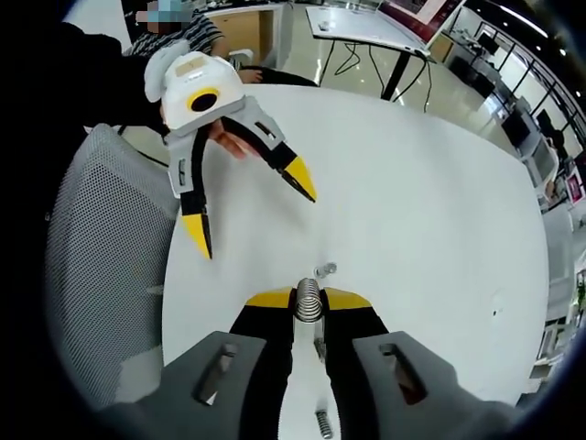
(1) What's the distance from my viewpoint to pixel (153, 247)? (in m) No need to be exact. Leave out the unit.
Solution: 0.22
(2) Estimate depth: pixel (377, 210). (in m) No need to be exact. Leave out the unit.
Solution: 0.27
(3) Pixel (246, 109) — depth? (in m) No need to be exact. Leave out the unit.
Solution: 0.17
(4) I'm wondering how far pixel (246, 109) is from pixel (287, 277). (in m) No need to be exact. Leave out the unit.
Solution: 0.19
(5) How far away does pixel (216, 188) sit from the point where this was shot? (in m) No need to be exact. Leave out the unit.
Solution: 0.26
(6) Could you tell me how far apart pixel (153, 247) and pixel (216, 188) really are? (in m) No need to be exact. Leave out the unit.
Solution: 0.13
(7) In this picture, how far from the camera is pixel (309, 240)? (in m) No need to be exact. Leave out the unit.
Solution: 0.24
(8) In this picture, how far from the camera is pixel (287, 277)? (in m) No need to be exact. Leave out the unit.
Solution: 0.22
